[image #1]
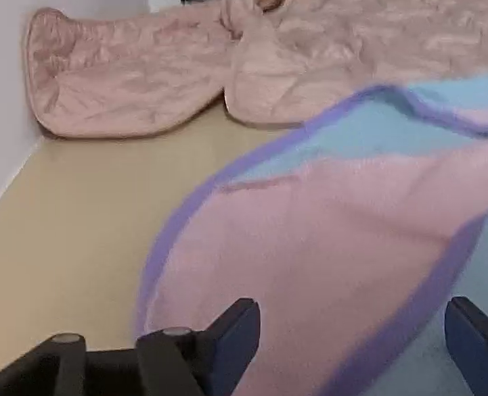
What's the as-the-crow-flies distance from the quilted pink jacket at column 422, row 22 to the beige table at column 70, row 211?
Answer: 37.7 cm
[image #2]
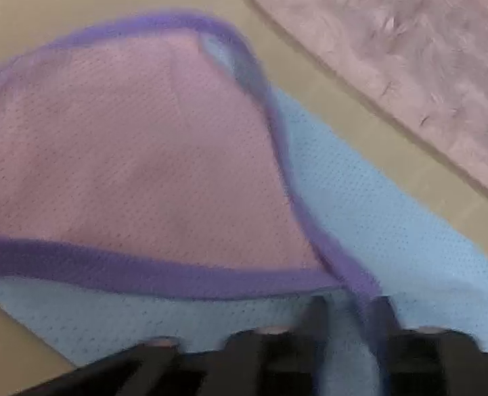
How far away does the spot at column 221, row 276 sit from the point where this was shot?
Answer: 16.3 cm
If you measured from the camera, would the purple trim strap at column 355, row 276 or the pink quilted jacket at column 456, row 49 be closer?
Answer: the purple trim strap
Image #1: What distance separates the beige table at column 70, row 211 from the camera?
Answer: 30.4 cm
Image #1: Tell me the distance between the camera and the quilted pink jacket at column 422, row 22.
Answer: 46.8 cm
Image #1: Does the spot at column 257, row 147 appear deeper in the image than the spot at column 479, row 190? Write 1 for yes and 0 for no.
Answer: 1
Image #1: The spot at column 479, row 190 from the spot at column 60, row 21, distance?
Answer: 43.0 cm
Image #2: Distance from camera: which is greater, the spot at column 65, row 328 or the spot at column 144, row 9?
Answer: the spot at column 144, row 9
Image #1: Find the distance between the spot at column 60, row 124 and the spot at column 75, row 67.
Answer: 10.7 cm
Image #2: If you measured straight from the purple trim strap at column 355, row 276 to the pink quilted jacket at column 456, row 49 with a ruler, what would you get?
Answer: 33.0 cm
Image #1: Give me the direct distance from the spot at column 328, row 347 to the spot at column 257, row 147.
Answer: 17.2 cm
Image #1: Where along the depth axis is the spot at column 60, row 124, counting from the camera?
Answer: 41.0 cm
